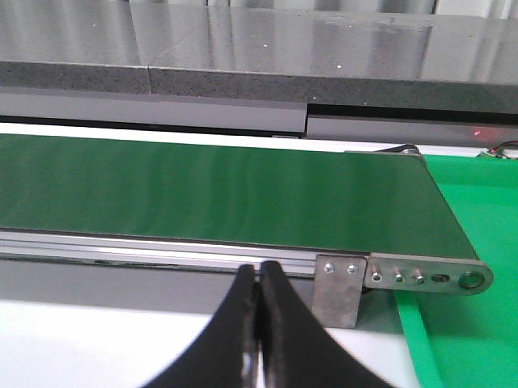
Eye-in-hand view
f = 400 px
<question>Jaw opening for the metal bracket located at (338,274) (cm)? Format: JSON</question>
<answer>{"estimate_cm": 3.3}</answer>
